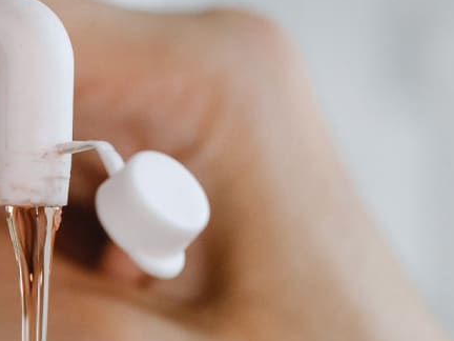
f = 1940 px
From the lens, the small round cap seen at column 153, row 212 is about 0.241 m away.
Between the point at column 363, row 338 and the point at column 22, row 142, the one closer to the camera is the point at column 22, row 142.
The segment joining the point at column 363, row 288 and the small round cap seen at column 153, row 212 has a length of 0.080 m.
